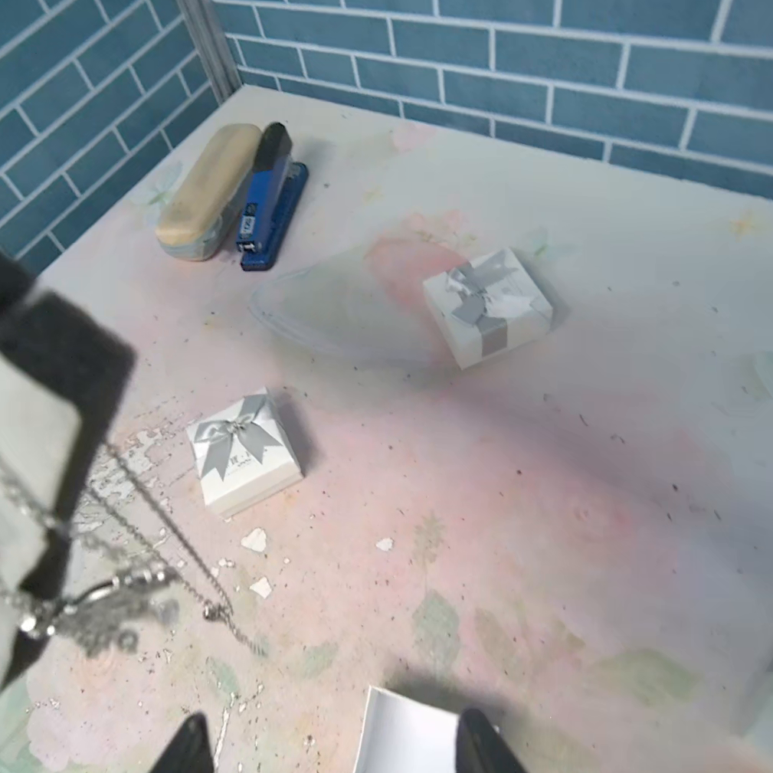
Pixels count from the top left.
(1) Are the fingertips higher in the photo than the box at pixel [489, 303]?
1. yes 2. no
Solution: 2
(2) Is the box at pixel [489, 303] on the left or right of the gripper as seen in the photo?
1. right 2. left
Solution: 1
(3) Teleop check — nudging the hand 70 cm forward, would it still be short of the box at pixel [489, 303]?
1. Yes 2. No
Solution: 2
